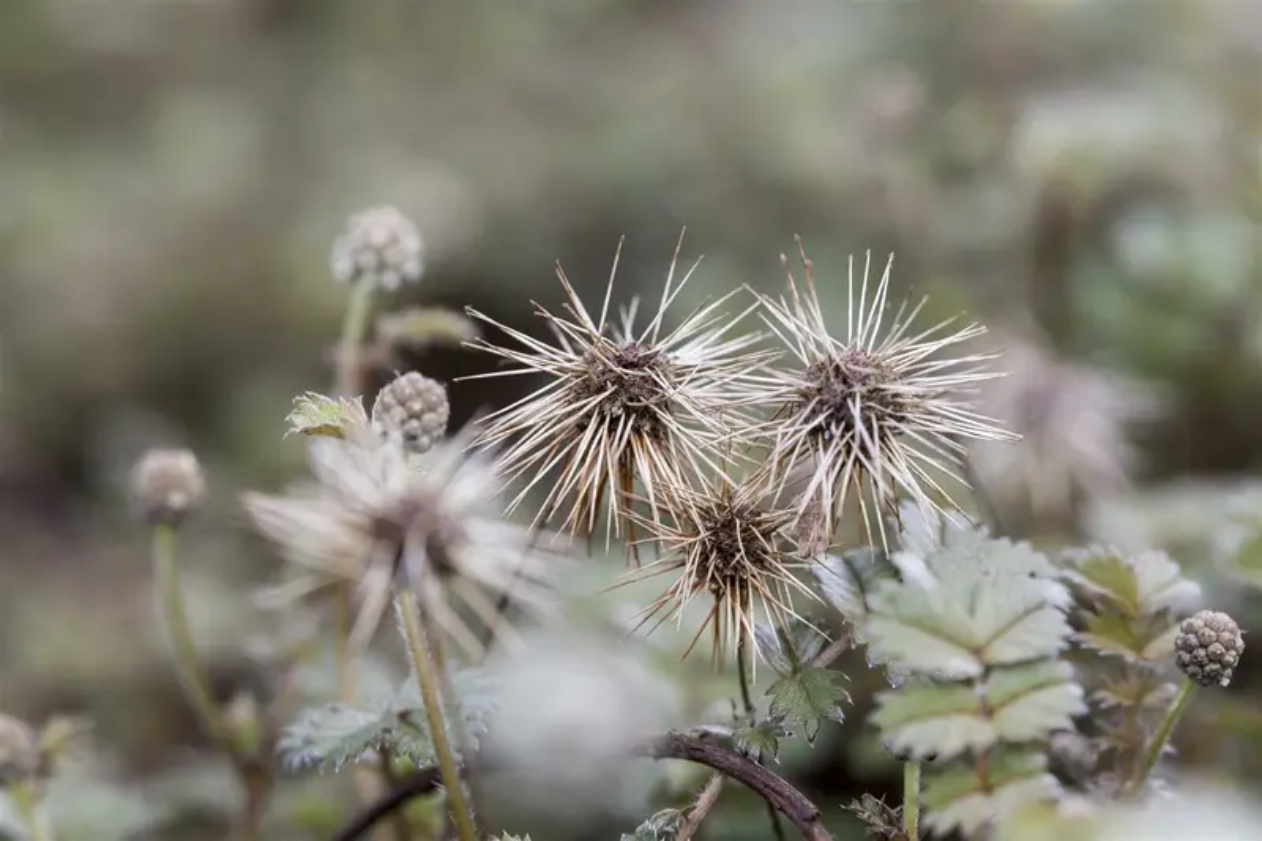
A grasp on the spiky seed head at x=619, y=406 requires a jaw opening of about 2.9 cm.
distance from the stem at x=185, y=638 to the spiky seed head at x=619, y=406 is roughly 6.8 cm
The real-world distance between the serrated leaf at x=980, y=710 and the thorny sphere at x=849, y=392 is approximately 3.4 cm.
